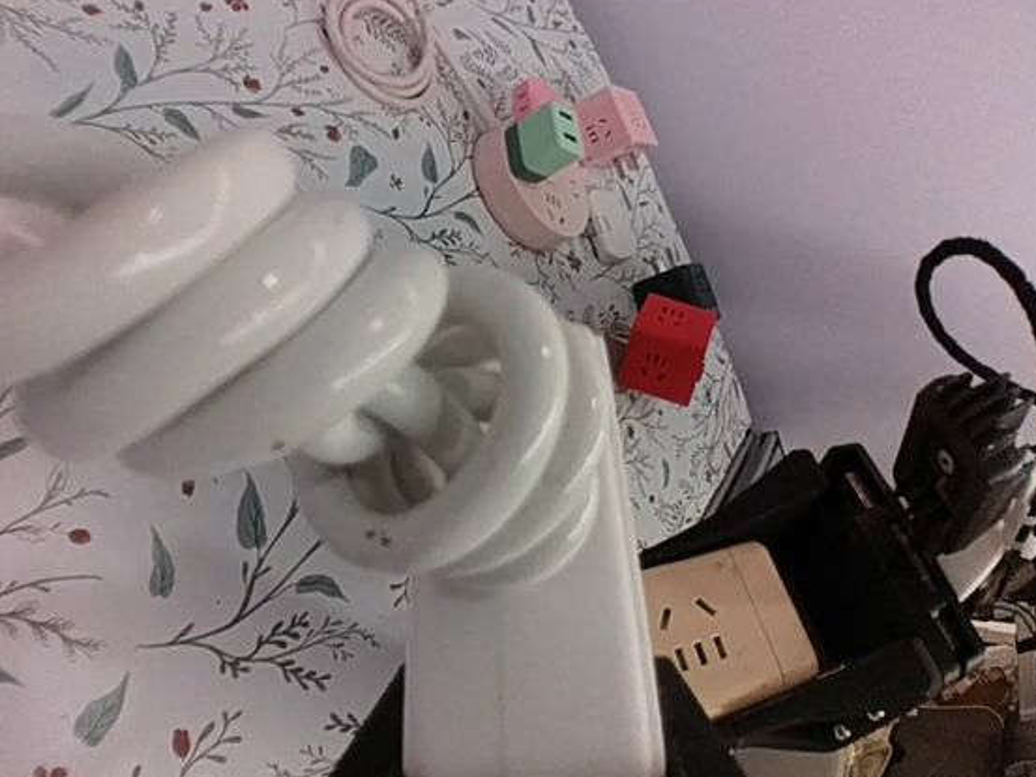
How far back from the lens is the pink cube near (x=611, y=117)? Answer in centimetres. Close to 53 cm.
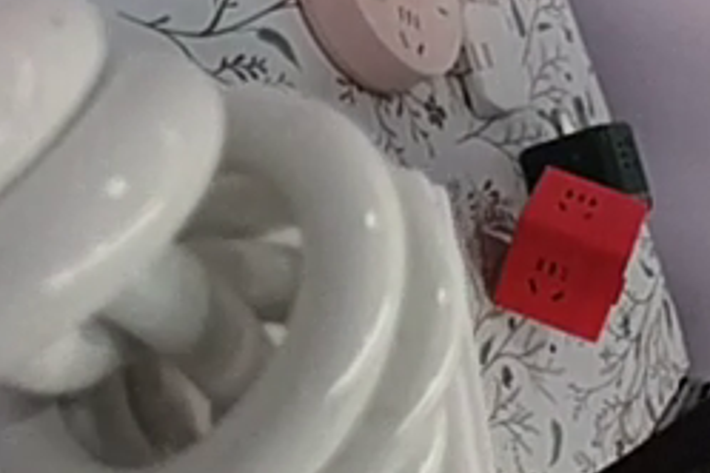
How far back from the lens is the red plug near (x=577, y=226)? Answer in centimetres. Close to 47 cm.
